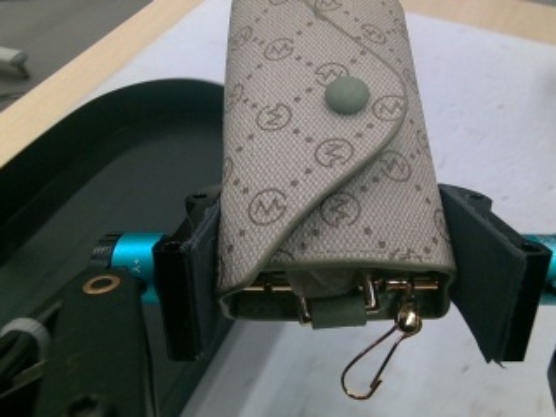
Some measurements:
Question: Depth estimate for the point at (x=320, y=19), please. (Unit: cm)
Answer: 10

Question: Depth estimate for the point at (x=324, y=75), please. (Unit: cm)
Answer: 9

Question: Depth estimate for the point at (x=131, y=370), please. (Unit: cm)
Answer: 5

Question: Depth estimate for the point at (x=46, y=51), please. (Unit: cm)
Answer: 147

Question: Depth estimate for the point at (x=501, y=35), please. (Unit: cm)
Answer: 33

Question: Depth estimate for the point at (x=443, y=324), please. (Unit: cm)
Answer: 19

